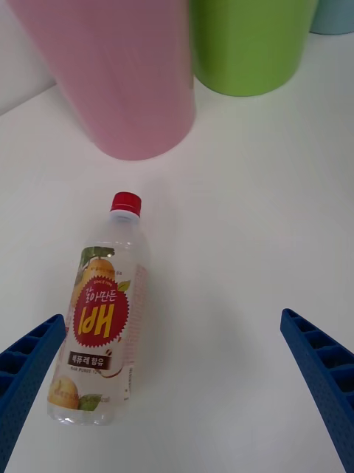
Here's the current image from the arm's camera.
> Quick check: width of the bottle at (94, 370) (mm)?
65 mm, roughly.
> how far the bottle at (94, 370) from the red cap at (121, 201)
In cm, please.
The distance is about 16.0 cm.
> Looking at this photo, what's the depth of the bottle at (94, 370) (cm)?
About 22.6 cm from the camera.
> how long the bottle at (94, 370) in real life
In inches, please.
Estimated 8.1 in.
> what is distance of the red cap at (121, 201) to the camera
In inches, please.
The red cap at (121, 201) sits about 11.8 in away.
